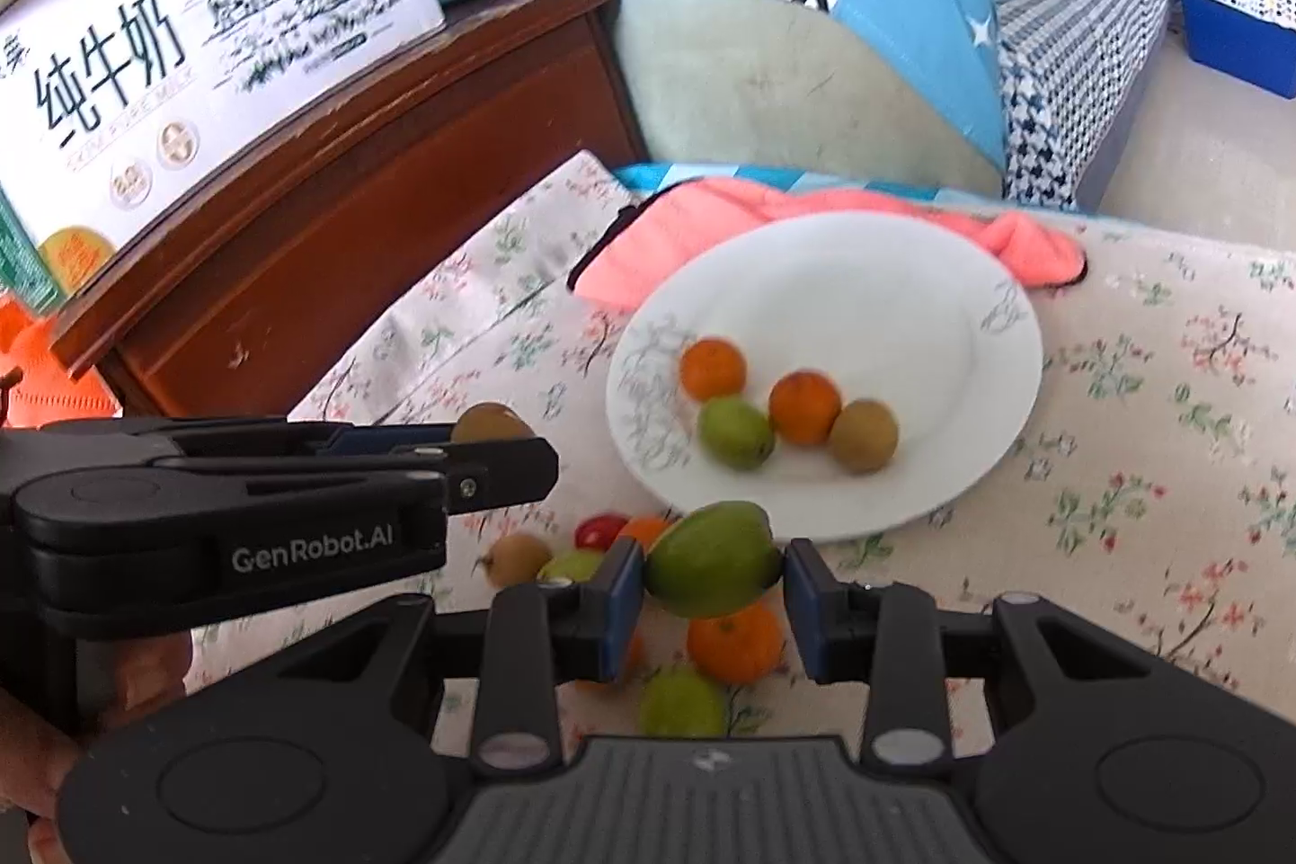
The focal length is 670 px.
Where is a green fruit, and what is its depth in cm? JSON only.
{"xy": [716, 560], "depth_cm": 13.3}
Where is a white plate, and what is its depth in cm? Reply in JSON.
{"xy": [896, 308], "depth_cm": 32.1}
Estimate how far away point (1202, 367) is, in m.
0.258
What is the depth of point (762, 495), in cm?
26.3
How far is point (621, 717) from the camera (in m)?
0.220
